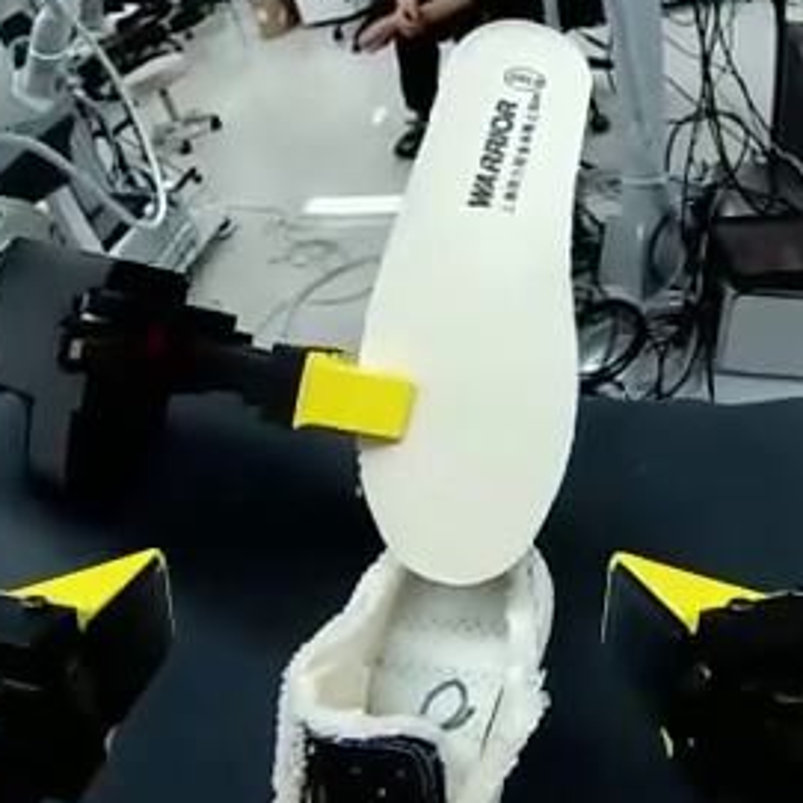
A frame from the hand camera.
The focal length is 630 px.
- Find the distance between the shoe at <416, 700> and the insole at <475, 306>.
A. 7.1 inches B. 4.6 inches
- A.
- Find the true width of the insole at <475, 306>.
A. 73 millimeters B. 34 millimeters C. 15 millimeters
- A.
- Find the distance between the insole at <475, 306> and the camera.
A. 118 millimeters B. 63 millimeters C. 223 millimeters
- C.
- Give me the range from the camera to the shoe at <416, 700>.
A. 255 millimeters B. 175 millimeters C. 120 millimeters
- A.
